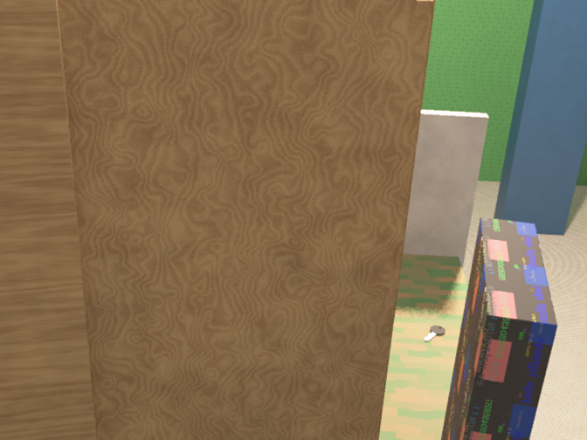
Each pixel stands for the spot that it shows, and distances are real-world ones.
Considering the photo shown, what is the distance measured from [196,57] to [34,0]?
115 mm

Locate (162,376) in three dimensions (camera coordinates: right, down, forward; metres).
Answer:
(-0.116, 0.139, 0.651)

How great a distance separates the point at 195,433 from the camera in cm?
68.3

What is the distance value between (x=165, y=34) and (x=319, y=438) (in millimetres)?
405

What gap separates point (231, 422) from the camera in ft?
2.24

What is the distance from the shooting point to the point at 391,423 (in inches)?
36.21

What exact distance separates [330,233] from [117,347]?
20.9 centimetres

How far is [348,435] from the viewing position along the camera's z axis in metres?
0.70

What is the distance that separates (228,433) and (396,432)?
0.29m

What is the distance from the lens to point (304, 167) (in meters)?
0.58

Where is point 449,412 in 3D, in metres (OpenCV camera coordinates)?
(0.173, 0.214, 0.812)

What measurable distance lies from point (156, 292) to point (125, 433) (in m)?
0.16

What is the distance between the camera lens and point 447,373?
1018 mm

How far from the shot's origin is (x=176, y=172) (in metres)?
0.57

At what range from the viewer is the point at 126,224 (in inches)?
22.89

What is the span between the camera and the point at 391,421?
92.4 cm

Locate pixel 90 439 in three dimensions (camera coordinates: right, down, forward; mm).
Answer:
(-184, 199, 663)

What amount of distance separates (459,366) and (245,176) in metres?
0.34
